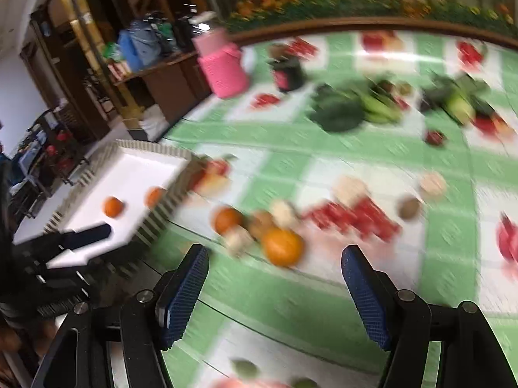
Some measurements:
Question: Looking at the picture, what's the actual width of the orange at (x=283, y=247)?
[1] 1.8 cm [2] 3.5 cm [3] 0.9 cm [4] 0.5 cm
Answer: [2]

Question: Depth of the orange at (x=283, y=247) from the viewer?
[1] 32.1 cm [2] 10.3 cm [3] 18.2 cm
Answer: [3]

